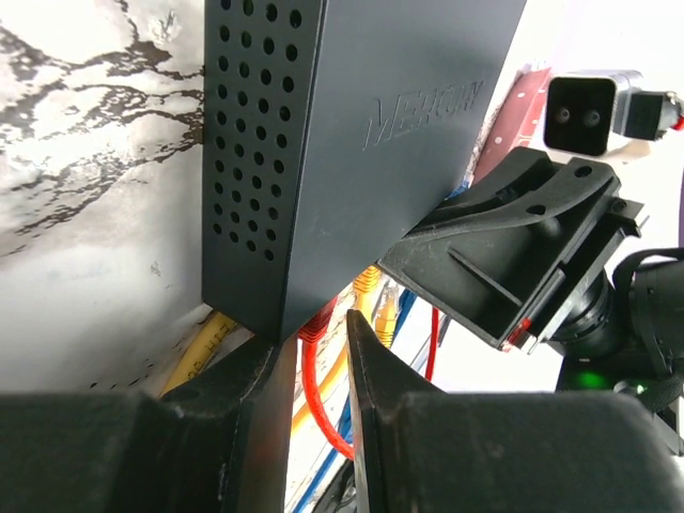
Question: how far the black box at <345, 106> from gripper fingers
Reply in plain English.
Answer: Right now, the black box at <345, 106> is 84 millimeters from the gripper tips.

